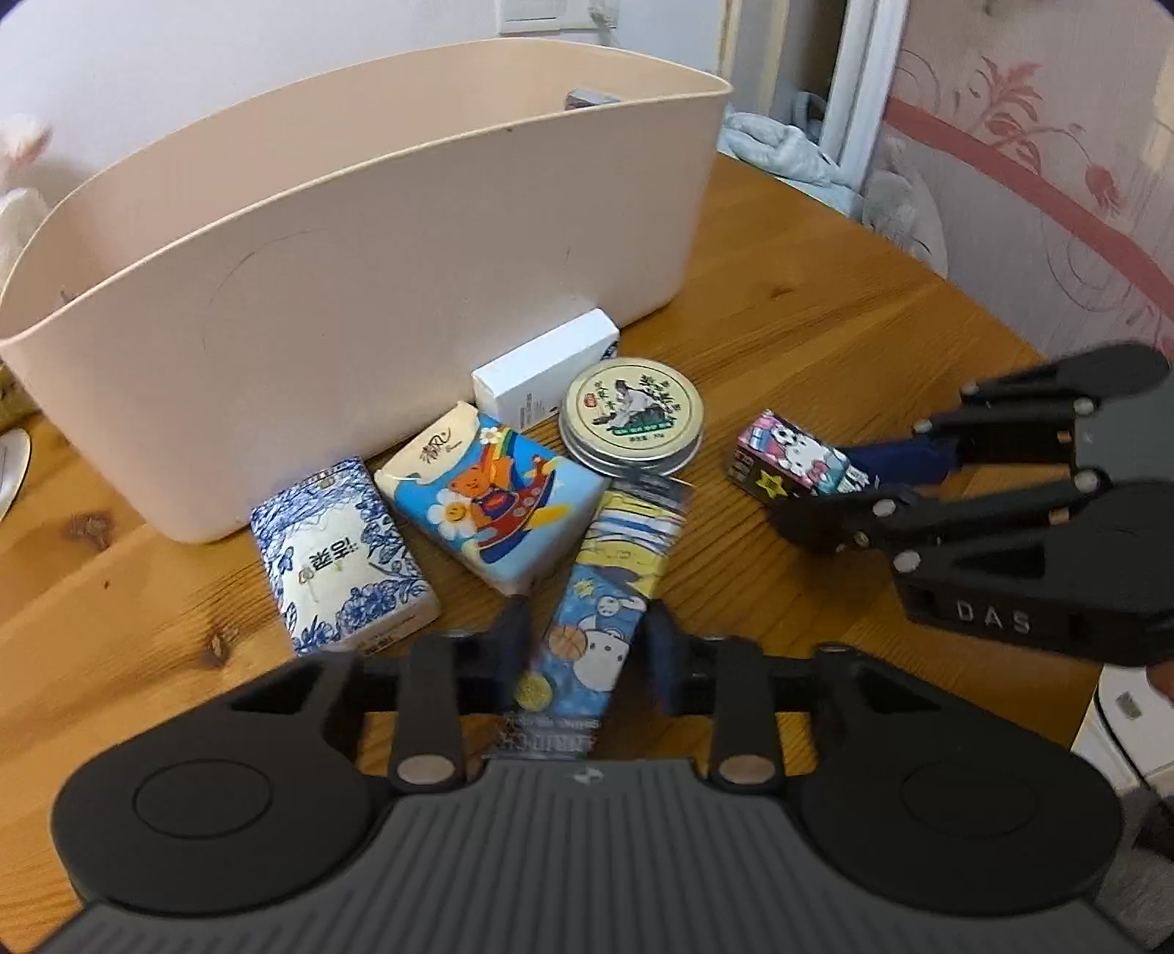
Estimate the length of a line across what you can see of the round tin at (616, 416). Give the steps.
Actual size ~ 5.2 cm
Opposite edges: (559, 416), (702, 416)
Size in the image = 702 - 559 = 143 px
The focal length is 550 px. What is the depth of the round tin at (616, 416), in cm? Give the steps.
Distance from the camera = focal length * actual size / size in the image = 550 * 5.2 / 143 = 20.0 cm
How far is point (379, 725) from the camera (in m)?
0.14
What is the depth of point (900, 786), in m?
0.05
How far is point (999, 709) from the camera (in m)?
0.15
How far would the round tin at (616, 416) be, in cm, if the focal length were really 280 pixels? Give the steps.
Distance from the camera = focal length * actual size / size in the image = 280 * 5.2 / 143 = 10.2 cm
